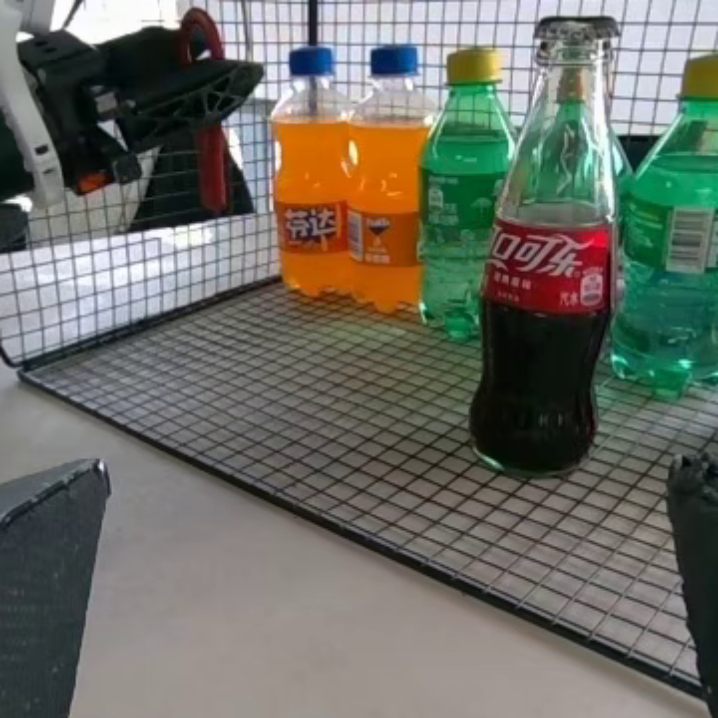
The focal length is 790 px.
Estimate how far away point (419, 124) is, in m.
0.469
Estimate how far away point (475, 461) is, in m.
0.356
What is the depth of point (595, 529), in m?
0.303
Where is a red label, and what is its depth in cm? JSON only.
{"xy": [553, 270], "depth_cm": 31.0}
